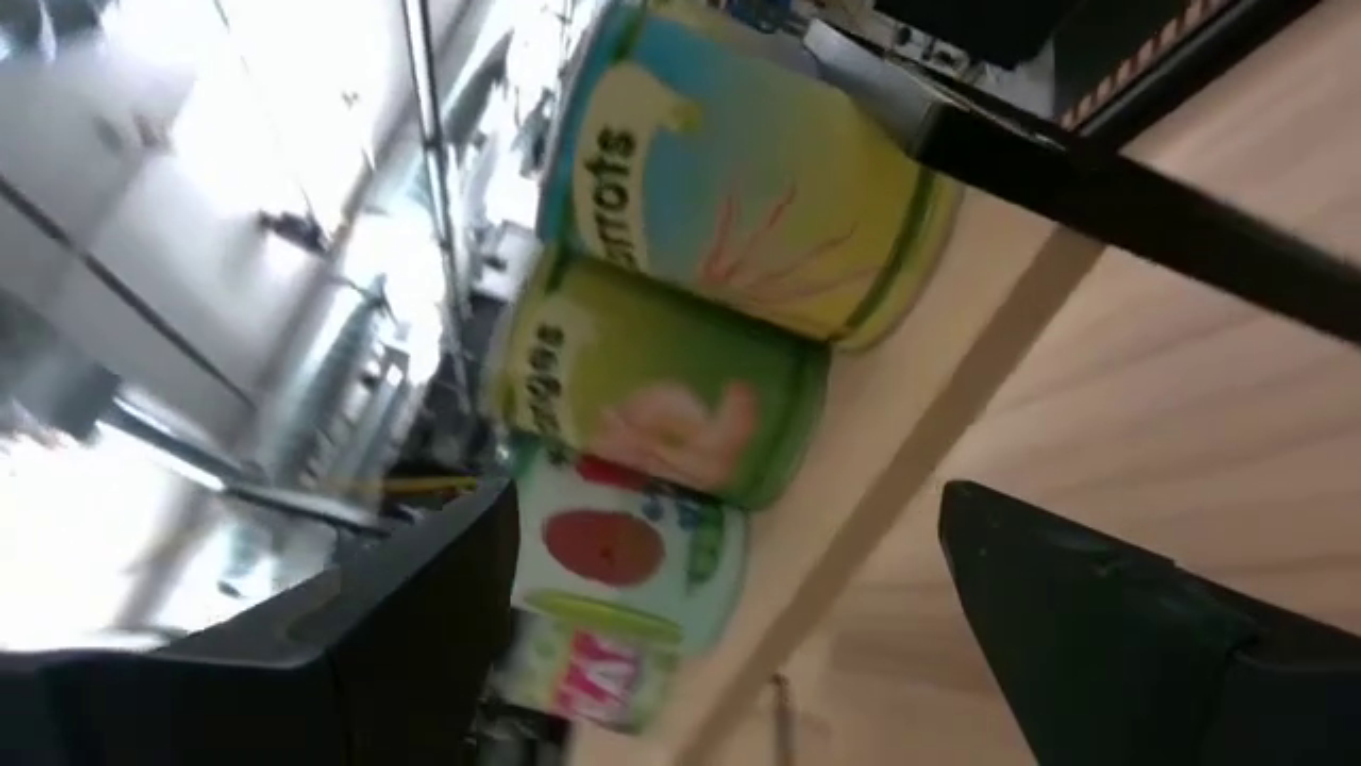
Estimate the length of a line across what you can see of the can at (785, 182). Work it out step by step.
True size ~ 9.9 cm
Edge pixels: (564, 100), (946, 242)
Size in the image = sqrt((946 - 564)**2 + (242 - 100)**2) = 408 px
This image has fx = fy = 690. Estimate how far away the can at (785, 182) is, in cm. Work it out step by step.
Distance = focal length * true size / size in the image = 690 * 9.9 / 408 = 16.7 cm
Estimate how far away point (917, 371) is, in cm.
16.3
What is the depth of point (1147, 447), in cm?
29.3
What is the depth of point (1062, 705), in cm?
7.9
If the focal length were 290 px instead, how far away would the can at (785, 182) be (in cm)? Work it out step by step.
Distance = focal length * true size / size in the image = 290 * 9.9 / 408 = 7.0 cm
